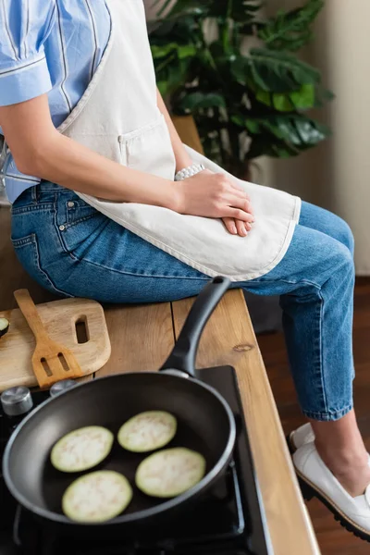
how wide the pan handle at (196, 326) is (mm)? About 29 mm
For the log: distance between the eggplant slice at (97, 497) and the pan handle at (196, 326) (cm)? About 29.9 cm
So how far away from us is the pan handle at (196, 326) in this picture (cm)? About 149.4 cm
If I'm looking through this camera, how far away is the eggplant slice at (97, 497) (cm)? About 133.1 cm
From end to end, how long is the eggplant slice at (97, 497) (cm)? About 9.2 cm
